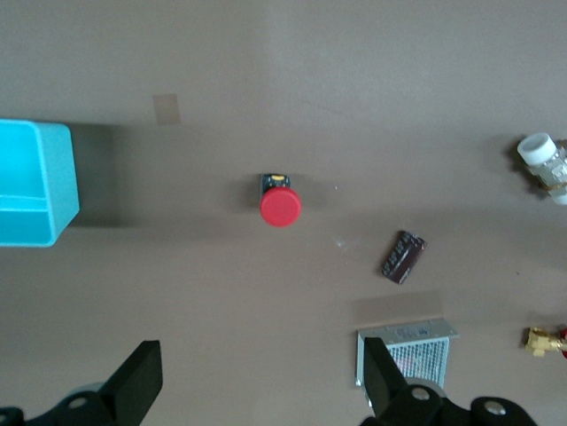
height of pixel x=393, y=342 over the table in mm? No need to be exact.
31 millimeters.
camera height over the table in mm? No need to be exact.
375 millimeters.
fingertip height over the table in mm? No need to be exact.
240 millimeters.
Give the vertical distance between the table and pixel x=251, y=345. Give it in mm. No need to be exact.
0 millimeters.
